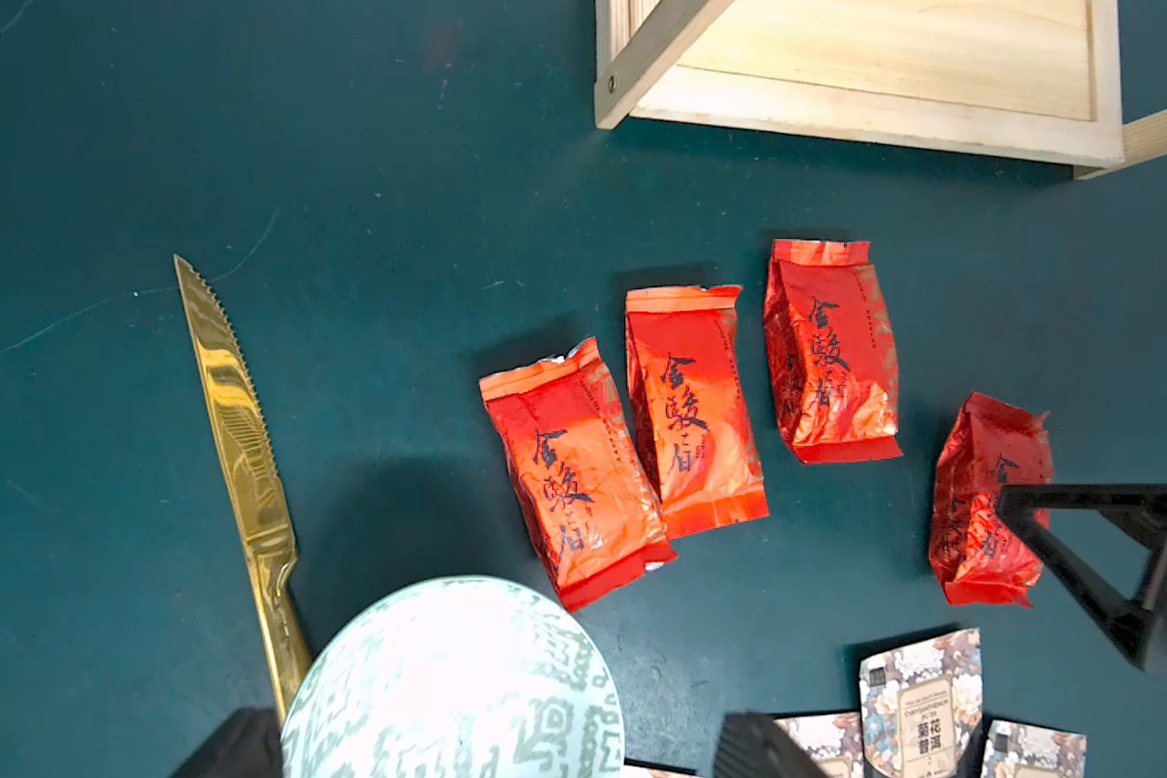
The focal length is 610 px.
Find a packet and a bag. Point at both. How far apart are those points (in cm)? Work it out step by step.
Packet: at (684, 387), depth ≈ 26.7 cm
Bag: at (830, 337), depth ≈ 28.2 cm
Difference in the image plane ≈ 7.5 cm
Depth difference = 28.2 - 26.7 = 1.5 cm
Distance = √(difference in the image plane² + depth difference²) = √(7.5² + 1.5²) = 7.6 cm
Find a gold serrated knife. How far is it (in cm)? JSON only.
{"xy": [234, 409], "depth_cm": 24.0}
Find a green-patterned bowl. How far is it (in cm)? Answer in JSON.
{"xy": [453, 721], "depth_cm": 24.9}
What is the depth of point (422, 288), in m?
0.261
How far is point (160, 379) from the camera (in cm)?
23.5
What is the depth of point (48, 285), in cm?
22.7
